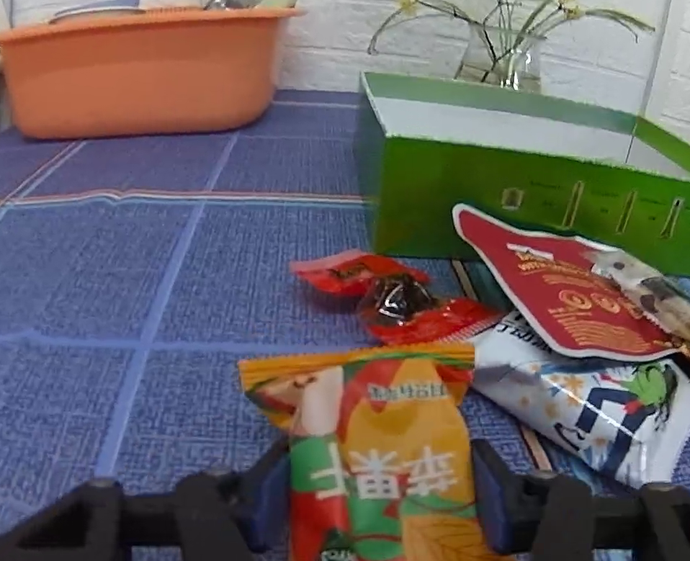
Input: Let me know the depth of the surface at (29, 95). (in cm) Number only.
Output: 43.4
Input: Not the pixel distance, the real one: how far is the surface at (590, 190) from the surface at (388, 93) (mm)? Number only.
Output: 225
